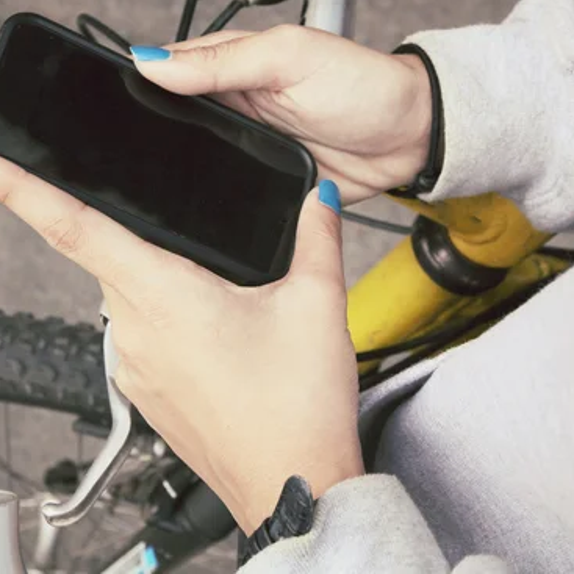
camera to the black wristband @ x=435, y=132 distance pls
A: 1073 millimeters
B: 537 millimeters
B
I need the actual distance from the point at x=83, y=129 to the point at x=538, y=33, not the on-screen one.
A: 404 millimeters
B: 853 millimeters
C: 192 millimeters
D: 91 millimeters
C
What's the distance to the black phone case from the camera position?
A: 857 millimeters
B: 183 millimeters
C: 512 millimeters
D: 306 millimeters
C
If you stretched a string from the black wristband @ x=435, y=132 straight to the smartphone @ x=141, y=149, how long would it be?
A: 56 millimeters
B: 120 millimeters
B
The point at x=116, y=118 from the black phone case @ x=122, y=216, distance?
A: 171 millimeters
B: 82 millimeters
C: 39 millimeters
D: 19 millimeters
C
